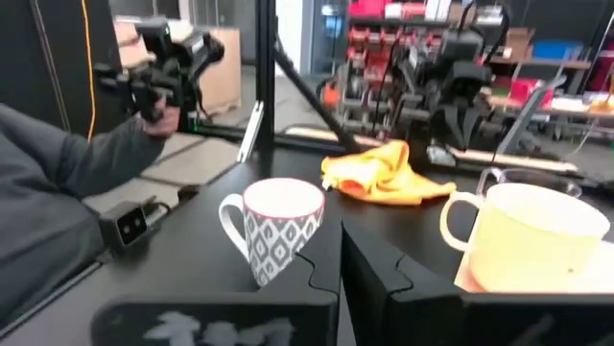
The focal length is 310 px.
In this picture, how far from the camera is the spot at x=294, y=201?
Looks like 31.5 cm.

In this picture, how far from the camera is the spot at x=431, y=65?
Looks like 55.7 cm.

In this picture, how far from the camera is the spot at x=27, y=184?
Looks like 58.5 cm.

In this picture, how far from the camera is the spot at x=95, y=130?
Looks like 229.0 cm.

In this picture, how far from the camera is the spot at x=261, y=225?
Looks like 29.4 cm.

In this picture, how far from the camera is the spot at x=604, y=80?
Looks like 362.8 cm.

